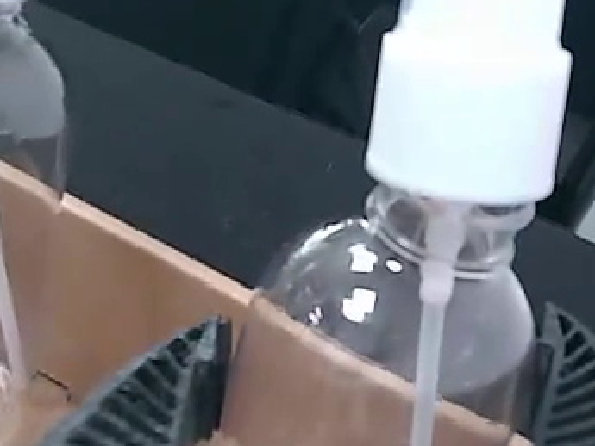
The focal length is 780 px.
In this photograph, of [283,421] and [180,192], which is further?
[180,192]

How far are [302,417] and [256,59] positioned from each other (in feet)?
1.844

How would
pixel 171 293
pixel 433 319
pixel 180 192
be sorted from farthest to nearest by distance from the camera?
pixel 180 192 → pixel 171 293 → pixel 433 319

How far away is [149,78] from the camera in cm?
32.3

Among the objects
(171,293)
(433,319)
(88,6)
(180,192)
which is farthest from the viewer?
(88,6)

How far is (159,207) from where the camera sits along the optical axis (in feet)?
0.856

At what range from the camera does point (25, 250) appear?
0.149 metres

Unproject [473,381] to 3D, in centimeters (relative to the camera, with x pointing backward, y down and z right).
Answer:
(-10.5, 2.1, 2.4)

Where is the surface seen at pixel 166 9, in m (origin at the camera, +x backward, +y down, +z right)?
(-0.616, -0.169, -0.104)

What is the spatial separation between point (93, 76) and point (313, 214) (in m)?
0.108

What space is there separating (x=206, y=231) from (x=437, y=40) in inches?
6.98

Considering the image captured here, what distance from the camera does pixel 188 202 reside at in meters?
0.268

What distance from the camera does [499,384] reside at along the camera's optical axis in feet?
0.351

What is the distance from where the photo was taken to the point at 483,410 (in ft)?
0.350

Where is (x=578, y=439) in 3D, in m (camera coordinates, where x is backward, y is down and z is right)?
(-0.093, 0.026, 0.033)

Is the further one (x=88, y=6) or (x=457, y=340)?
(x=88, y=6)

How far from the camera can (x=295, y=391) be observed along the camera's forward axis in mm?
108

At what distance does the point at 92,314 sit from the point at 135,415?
72 millimetres

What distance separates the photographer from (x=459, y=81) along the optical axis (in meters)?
0.088

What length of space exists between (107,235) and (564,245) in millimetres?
207

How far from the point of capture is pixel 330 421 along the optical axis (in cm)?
10.8

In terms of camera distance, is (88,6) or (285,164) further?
(88,6)

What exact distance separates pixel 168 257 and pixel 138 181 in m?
0.120
